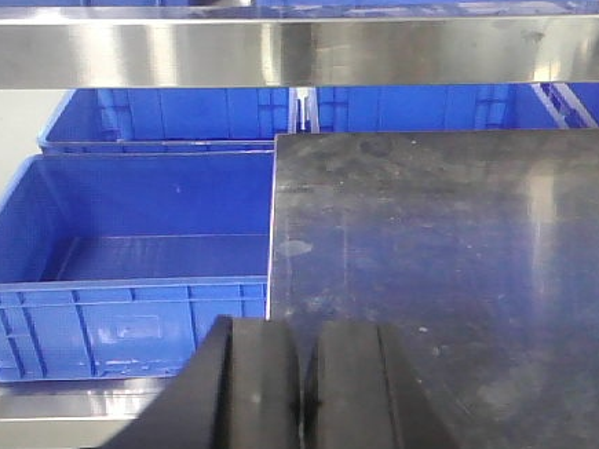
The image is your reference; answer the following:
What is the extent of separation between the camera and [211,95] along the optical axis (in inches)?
53.89

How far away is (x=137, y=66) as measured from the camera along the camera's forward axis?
58.3cm

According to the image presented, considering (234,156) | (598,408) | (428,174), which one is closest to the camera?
(598,408)

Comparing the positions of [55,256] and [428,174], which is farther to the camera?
[55,256]

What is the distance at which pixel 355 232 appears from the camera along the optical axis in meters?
0.492

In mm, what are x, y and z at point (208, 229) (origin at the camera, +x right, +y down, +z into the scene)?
(-165, 9, 1228)

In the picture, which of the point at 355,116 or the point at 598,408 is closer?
the point at 598,408

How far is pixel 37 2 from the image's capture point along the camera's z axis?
60.5 centimetres

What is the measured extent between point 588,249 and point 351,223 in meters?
0.163

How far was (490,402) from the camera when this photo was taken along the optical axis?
14.43 inches

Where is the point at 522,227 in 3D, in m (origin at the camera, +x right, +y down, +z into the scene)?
(0.160, 0.002, 0.494)

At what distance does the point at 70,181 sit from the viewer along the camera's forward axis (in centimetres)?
117.1

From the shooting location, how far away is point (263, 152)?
45.04 inches

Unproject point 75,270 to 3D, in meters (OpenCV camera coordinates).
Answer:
(-0.387, 0.080, 1.167)

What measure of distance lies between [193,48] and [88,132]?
849mm

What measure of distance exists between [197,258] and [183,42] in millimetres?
655

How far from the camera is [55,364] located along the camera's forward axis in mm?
900

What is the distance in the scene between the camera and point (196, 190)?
118.4 centimetres

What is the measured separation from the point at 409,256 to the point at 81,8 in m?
0.366

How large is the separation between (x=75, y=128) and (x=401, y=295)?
3.336 feet

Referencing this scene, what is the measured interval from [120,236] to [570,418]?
997mm

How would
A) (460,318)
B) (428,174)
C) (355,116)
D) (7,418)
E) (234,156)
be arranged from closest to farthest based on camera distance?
(460,318) → (428,174) → (7,418) → (234,156) → (355,116)

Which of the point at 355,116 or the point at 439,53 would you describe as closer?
the point at 439,53
